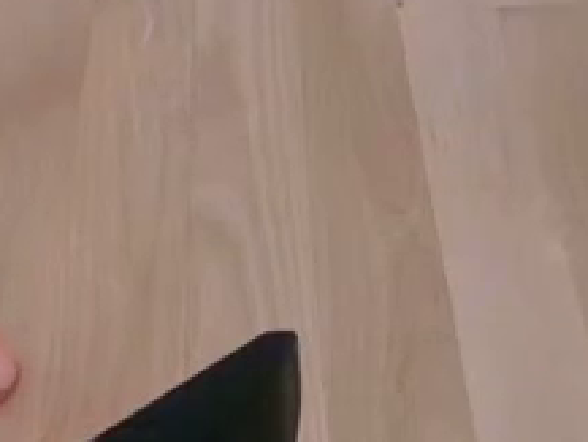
Operator: Give me the range from the camera to the spot at pixel (586,326). Report lengths in cm.
Robot: Somewhere near 30.3 cm.
Operator: Give me the range from the camera to the spot at pixel (583,153). Report lengths in cm.
Robot: Somewhere near 35.0 cm.
Operator: Give me the range from the camera to the spot at pixel (494,42). Report lengths in cm.
Robot: Somewhere near 39.3 cm.
